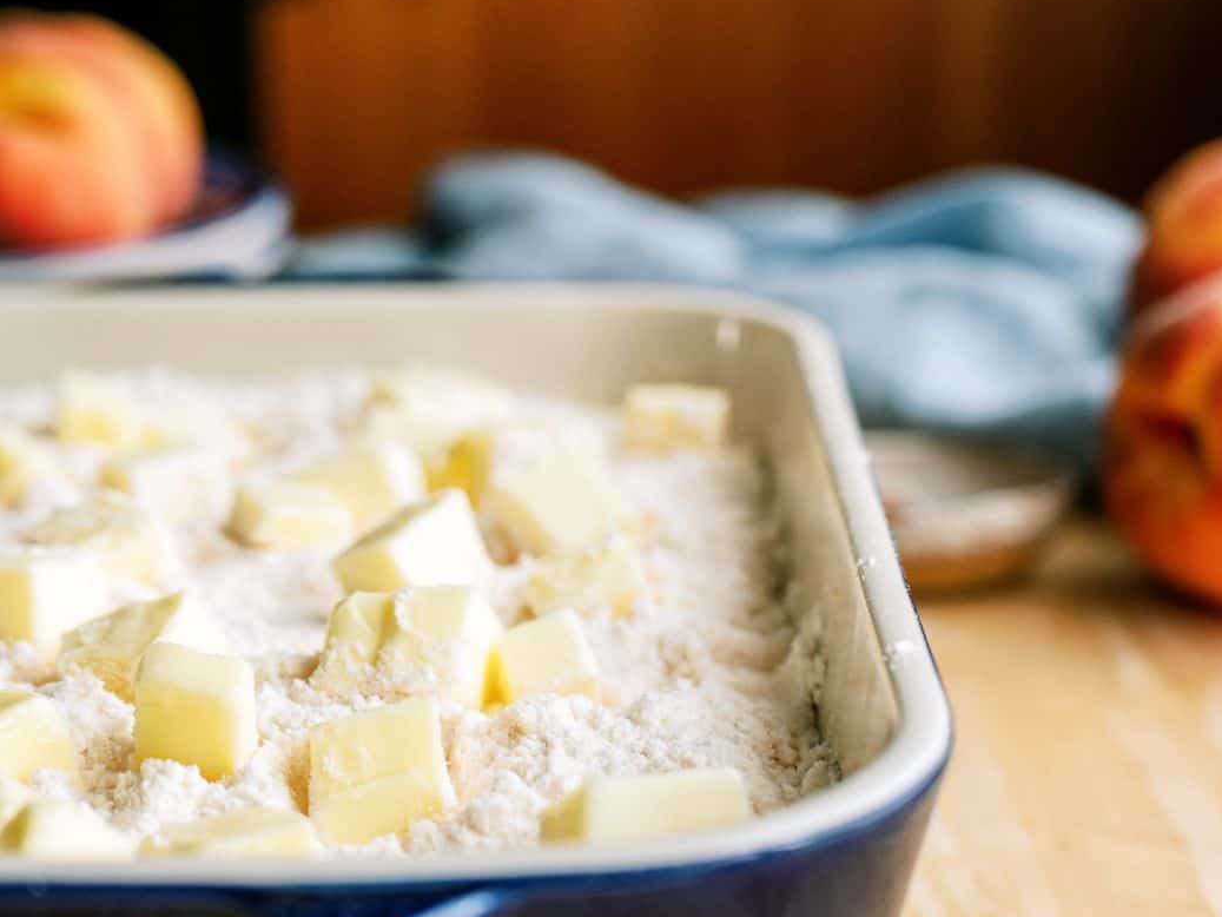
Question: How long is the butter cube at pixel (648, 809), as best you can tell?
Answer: Best guess, 3.0cm.

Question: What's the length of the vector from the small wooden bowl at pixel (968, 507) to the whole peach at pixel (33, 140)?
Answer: Just about 24.2cm.

